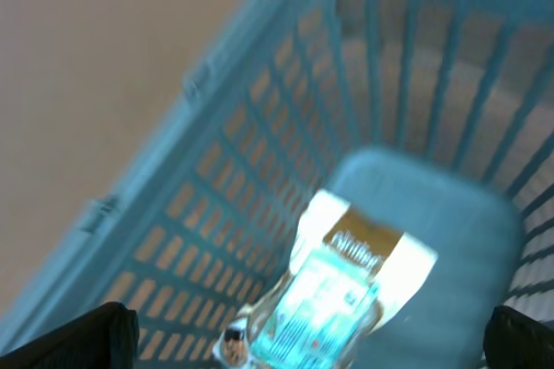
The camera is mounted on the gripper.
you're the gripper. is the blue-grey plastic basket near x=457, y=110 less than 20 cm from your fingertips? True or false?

False

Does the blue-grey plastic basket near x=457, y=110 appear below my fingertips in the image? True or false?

False

